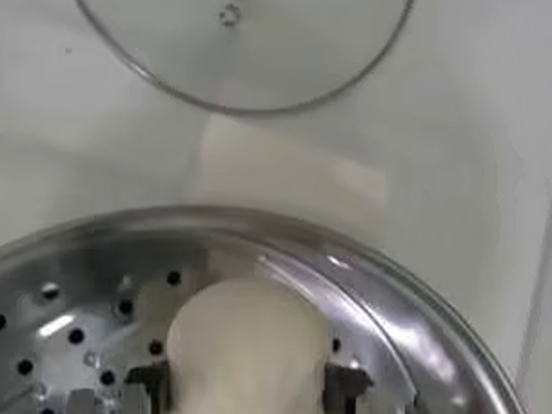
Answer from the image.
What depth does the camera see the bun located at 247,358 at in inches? Around 8.7 inches.
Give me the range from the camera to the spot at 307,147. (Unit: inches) Around 18.2 inches.
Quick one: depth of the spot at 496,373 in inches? Around 10.2 inches.
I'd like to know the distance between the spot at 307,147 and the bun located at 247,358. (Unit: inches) Around 10.4 inches.
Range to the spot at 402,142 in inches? Around 19.3 inches.
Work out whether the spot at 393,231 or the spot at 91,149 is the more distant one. The spot at 393,231.
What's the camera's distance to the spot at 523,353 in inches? Around 19.9 inches.
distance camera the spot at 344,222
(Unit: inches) Around 18.4 inches.
